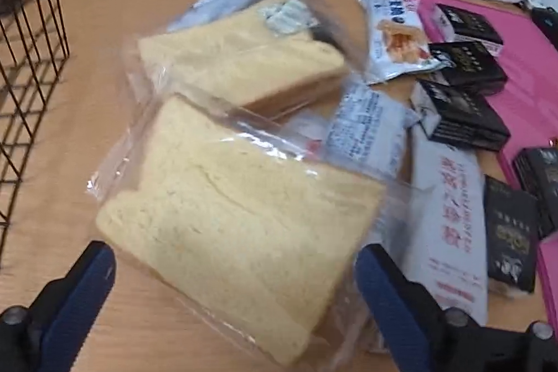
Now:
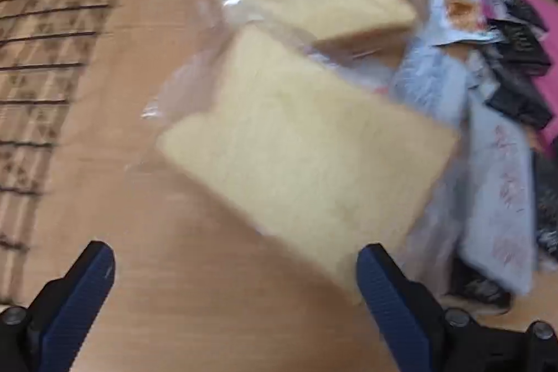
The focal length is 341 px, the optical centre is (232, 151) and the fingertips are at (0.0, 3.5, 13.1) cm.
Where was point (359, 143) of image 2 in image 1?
[276, 209]
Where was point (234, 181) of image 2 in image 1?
[161, 253]
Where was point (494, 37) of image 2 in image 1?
[438, 64]
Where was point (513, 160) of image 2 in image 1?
[465, 192]
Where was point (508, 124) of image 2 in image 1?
[457, 154]
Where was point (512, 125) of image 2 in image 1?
[463, 154]
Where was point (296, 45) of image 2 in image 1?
[215, 114]
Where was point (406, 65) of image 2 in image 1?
[339, 113]
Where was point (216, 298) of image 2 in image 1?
[160, 359]
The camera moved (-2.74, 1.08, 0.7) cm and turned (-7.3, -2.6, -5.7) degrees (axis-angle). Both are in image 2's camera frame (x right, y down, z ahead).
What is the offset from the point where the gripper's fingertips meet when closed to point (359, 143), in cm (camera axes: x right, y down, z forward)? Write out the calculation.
In image 1: (276, 209)
Lens distortion: small
Corrected for the turn = (276, 209) rotated by (7.3, 2.6, 5.7) degrees = (287, 170)
Parallax in x = 287 - 359 = -72 px
Pixels from centre = 287 - 232 = 55 px
Depth = (focal length * move right - pixels from centre * move ahead) / parallax = (341 * (-2.74) - 55 * 0.7) / (-72) = (-934.34 - 38.5) / (-72) = -972.84 / (-72) = 13.5 cm
Right of the camera: about 5.3 cm
Down from the camera: about -0.3 cm
From the fingertips = (right, down, depth) - fingertips = (5.3, -0.3, 13.5) - (0.0, 3.5, 13.1) = (5.3, -3.8, 0.4) cm
Between the fingers? no
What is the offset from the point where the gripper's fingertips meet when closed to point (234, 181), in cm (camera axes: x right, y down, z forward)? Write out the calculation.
In image 1: (161, 253)
Lens distortion: small
Corrected for the turn = (161, 253) rotated by (7.3, 2.6, 5.7) degrees = (171, 200)
Parallax in x = 171 - 234 = -63 px
Pixels from centre = 171 - 232 = -61 px
Depth = (focal length * move right - pixels from centre * move ahead) / parallax = (341 * (-2.74) - (-61) * 0.7) / (-63) = (-934.34 - (-42.7)) / (-63) = -891.64 / (-63) = 14.2 cm
Right of the camera = (x - centre x) * depth / focal length = (234 - 232) * 14.2 / 341 = 0.1 cm
Down from the camera = (y - centre y) * depth / focal length = (181 - 151) * 14.2 / 341 = 1.2 cm
From the fingertips = (right, down, depth) - fingertips = (0.1, 1.2, 14.2) - (0.0, 3.5, 13.1) = (0.1, -2.3, 1.1) cm
Between the fingers? no
